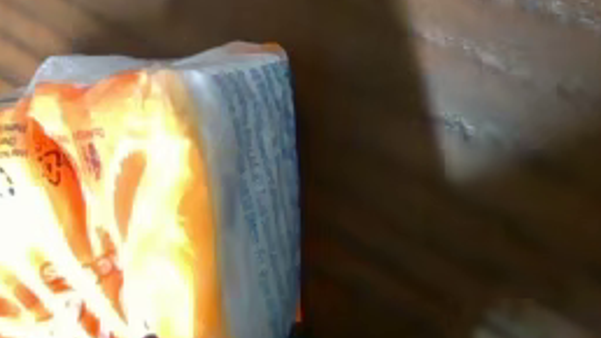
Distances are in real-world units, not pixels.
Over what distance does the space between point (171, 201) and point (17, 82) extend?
0.193 ft

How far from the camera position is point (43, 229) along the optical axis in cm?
9.7

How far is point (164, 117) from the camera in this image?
0.243 ft

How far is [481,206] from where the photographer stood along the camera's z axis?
8.6 cm

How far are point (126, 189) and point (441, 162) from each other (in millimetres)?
35

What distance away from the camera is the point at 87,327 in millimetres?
99

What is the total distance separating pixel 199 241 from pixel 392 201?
2.7 centimetres

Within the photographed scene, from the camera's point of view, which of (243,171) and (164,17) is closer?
(243,171)

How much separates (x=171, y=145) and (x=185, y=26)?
0.104 feet

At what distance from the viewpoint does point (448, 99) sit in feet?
0.280

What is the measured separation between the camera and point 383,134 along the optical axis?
9.0 centimetres

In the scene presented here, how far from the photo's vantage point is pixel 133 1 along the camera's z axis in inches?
4.09

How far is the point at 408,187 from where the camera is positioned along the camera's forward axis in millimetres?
90

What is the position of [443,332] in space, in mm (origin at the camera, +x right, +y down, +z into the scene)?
(16, 19, 92)

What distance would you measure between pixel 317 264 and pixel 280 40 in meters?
0.029

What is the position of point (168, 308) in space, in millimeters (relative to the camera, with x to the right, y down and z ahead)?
(-14, 14, 77)

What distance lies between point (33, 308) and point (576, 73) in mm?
75

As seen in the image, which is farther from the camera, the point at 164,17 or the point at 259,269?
the point at 164,17

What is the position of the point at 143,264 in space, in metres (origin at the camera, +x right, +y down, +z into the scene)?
(-0.017, 0.010, 0.079)

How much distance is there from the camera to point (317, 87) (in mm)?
93
